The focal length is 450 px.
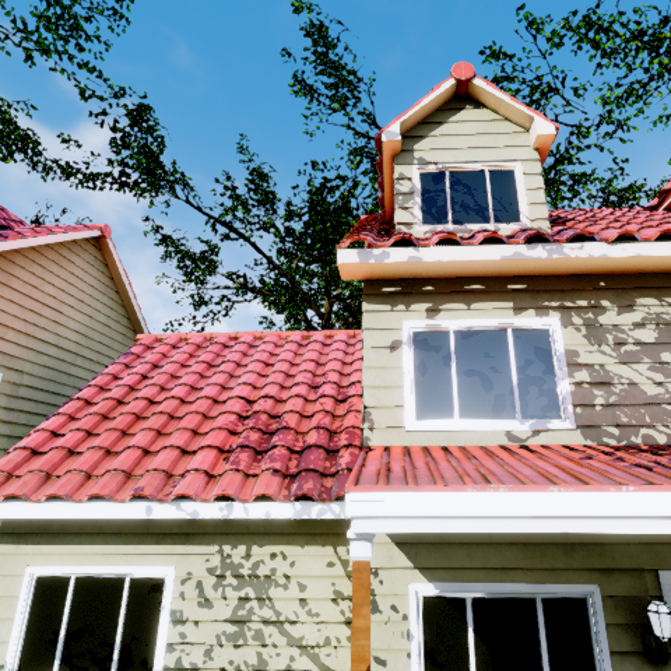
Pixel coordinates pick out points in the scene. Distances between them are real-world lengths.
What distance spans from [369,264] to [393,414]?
187cm

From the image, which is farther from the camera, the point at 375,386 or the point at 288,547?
the point at 288,547

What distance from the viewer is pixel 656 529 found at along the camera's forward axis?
2.98 m

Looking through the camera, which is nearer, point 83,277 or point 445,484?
point 445,484

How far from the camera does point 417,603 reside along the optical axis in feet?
15.7

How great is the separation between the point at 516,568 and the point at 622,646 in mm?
1210

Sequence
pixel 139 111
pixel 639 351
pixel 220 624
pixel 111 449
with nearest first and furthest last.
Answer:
pixel 639 351, pixel 220 624, pixel 111 449, pixel 139 111

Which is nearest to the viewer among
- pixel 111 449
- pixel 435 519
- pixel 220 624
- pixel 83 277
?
pixel 435 519

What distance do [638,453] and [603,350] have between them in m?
1.45

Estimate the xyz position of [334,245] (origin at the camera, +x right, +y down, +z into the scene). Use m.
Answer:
(0.03, -3.73, 18.44)

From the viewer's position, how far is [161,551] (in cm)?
616

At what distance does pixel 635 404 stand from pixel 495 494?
3108 mm

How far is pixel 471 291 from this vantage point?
18.9 ft

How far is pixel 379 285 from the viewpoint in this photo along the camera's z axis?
19.5 ft

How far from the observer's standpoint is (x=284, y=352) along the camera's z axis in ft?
29.8

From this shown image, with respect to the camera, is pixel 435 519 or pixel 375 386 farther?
pixel 375 386

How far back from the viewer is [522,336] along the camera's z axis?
5536 mm

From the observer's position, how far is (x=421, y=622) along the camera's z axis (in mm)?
4733

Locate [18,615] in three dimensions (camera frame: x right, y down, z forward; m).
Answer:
(-4.01, 3.57, 6.17)

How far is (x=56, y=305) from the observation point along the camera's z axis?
1049 cm

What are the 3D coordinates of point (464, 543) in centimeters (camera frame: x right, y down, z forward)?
(144, 229, 488)

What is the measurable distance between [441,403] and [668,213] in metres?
5.74

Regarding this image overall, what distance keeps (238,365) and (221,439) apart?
237 cm
